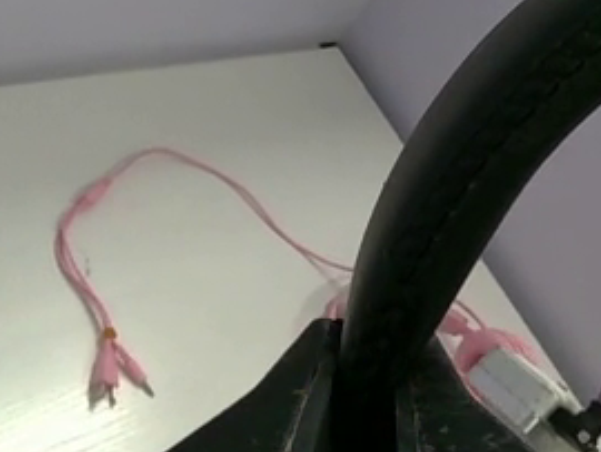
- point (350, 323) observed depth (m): 0.12
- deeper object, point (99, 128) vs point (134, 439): point (99, 128)
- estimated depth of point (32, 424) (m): 0.65
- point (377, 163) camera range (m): 1.01
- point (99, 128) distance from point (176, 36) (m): 0.13
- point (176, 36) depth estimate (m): 0.90
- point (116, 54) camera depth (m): 0.87
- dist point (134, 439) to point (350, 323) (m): 0.60
